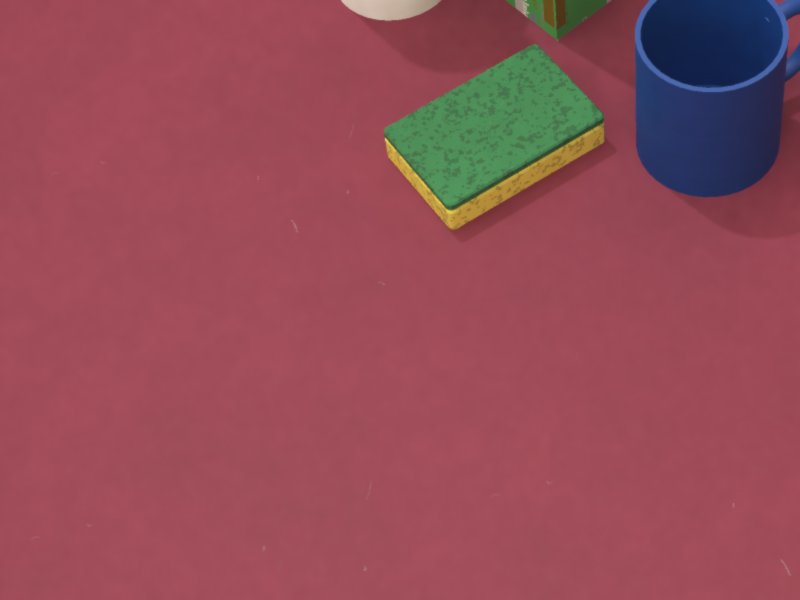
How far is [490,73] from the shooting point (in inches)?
47.85

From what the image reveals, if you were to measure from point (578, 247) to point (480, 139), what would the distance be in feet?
0.276

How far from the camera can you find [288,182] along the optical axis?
121.7 cm

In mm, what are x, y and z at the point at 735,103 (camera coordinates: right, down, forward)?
(179, -105, 1114)

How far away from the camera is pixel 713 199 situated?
118.0 cm

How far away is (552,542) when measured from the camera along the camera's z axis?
1.069 metres

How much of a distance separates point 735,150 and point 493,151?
0.446 feet

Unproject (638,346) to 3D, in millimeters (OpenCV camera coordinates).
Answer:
(129, 25, 1130)

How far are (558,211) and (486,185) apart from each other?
0.152ft

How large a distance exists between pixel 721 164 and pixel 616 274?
0.084 metres

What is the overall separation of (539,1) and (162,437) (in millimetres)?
348

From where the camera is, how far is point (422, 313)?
115.6cm

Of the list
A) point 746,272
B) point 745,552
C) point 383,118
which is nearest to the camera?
point 745,552

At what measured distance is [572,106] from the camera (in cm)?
119.6

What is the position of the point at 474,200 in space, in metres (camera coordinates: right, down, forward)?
(0.042, -0.056, 1.174)

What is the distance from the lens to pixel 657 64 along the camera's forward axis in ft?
3.903

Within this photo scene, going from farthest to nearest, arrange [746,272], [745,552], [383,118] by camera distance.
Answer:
1. [383,118]
2. [746,272]
3. [745,552]

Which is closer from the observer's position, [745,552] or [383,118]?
[745,552]

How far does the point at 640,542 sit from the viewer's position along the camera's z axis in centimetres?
106.4

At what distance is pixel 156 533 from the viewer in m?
1.095

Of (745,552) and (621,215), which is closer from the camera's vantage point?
(745,552)

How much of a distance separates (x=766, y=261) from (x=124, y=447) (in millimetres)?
365
